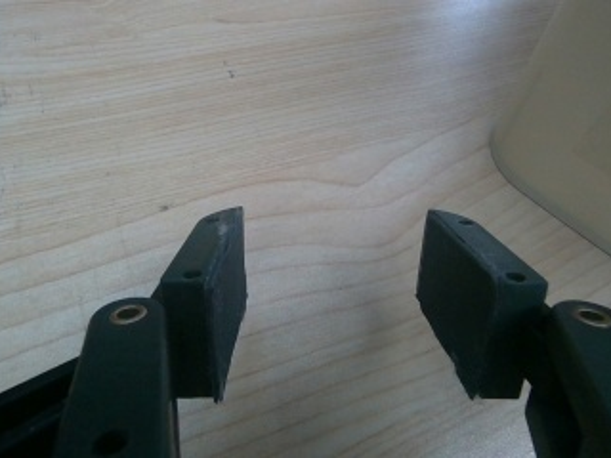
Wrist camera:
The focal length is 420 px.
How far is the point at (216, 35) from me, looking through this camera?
Roughly 18.8cm.
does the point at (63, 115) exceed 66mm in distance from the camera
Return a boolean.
True
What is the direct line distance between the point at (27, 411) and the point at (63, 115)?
~13.0cm
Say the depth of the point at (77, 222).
It's 13.3cm away.
